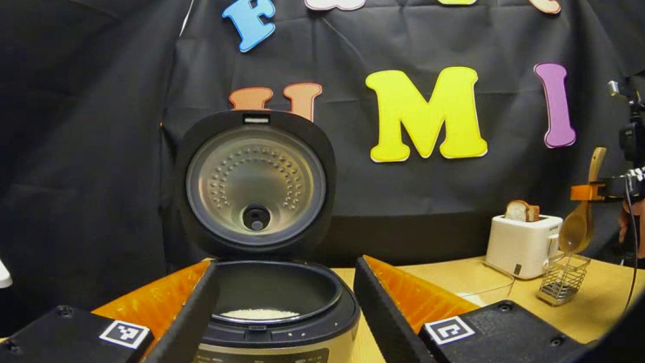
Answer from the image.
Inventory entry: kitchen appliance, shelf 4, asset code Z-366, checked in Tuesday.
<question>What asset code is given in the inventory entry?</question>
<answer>The asset code is Z-366.</answer>
<question>What's the camera-distance offset of the spot at (69, 100) beyond the rice cooker @ (274, 332)?</question>
<answer>Looks like 33.9 cm.</answer>
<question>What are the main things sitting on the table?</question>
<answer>Rice cooker, toaster with bread, wire basket</answer>
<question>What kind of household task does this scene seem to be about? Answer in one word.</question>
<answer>Cooking</answer>
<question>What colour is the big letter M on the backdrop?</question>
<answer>Yellow</answer>
